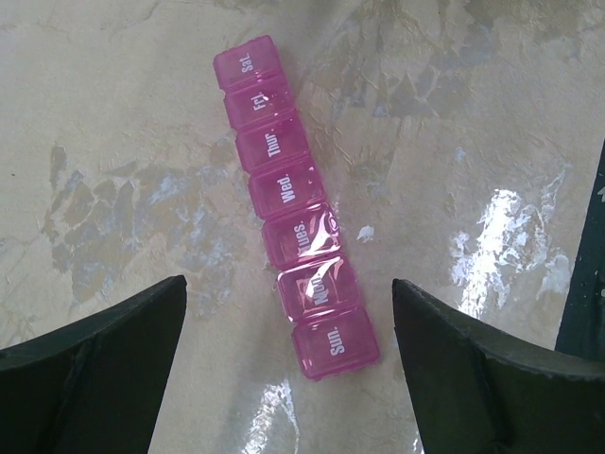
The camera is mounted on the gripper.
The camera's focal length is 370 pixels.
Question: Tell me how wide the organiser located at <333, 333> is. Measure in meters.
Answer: Around 0.037 m across.

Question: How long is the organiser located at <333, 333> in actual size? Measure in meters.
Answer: It's about 0.197 m long.

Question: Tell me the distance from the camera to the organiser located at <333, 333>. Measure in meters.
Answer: I'd estimate 0.181 m.

